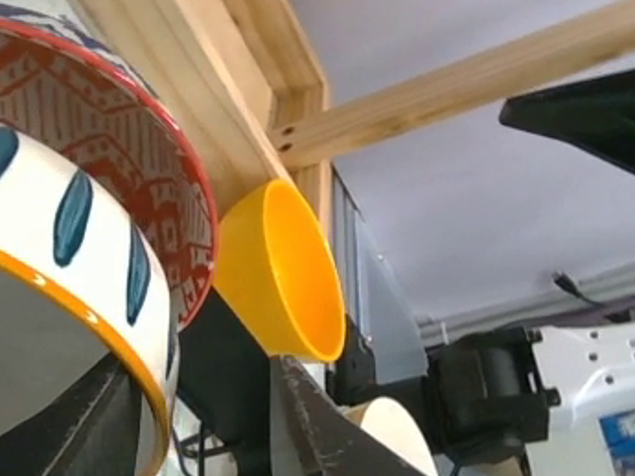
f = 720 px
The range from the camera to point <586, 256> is 86.7 centimeters.
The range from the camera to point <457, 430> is 51.9 centimeters.
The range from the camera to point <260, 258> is 37.8 centimeters.
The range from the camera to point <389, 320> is 79.8 centimeters.
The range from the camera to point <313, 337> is 44.2 centimeters.
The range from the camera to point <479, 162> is 77.5 centimeters.
